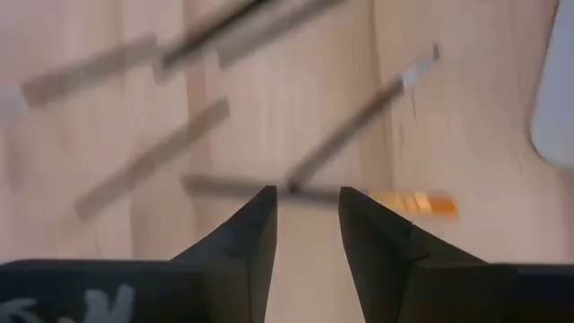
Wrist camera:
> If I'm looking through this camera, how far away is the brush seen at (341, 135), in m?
~0.203 m.
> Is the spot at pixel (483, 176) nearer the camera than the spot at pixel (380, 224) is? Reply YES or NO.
NO.
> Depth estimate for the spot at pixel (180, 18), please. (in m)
~0.214 m.
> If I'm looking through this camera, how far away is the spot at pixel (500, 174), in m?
~0.196 m.
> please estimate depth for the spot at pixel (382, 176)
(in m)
~0.200 m.
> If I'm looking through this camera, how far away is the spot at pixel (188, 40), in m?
~0.213 m.
